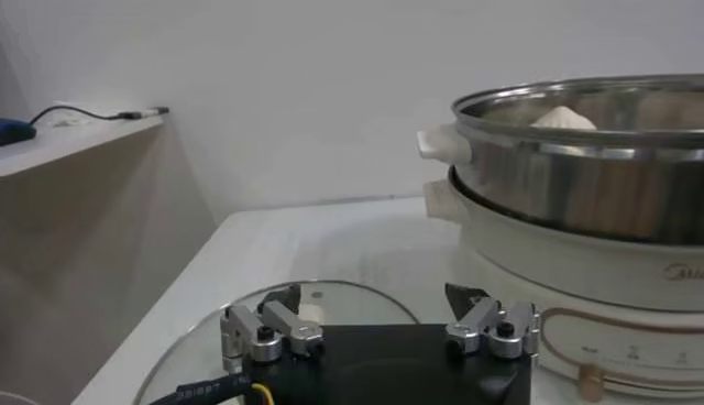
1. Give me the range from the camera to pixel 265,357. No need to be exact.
I'd say 153 mm.
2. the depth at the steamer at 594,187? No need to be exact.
234 mm.
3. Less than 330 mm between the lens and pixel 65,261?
Nope.
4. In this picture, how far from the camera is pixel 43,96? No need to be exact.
It's roughly 678 mm from the lens.
